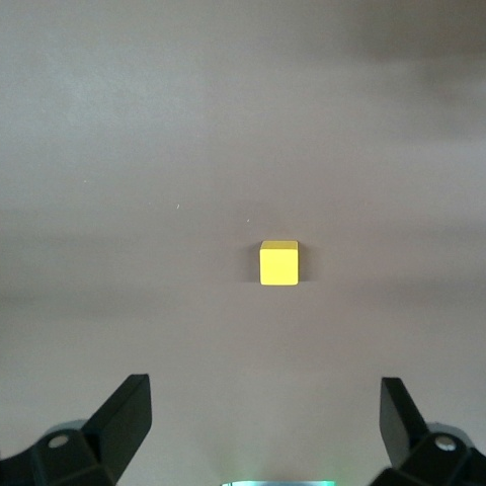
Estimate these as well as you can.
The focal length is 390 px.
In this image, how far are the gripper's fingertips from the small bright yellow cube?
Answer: 0.349 m
